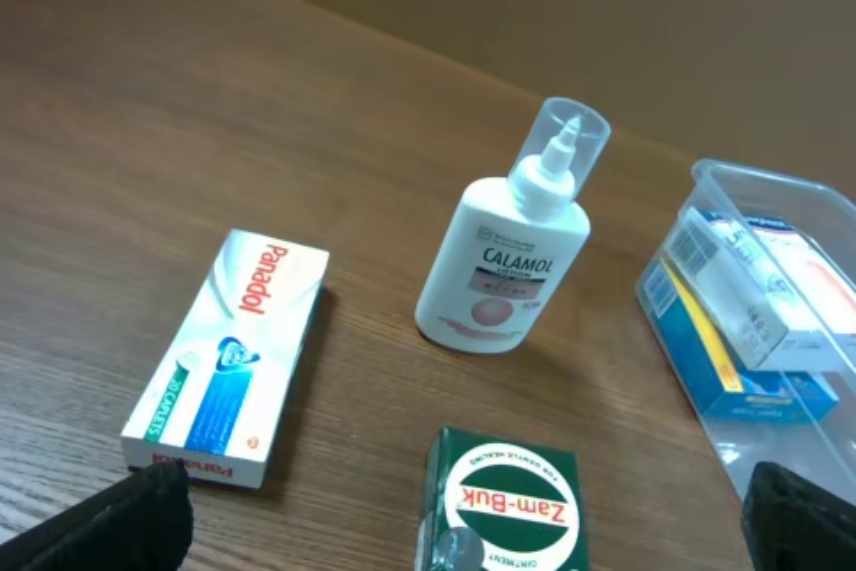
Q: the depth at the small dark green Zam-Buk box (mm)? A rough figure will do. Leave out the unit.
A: 217
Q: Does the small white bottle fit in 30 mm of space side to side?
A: no
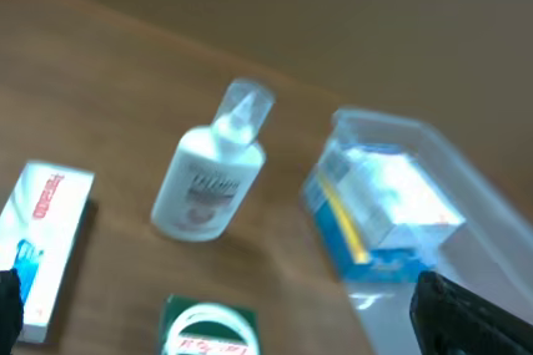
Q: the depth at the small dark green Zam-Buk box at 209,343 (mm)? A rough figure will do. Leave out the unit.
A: 244
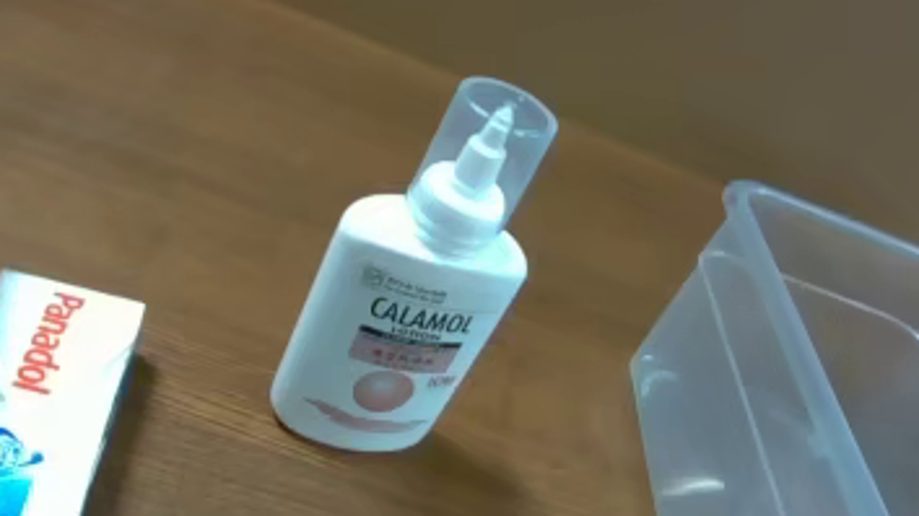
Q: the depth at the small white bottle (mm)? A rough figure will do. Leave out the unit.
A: 251
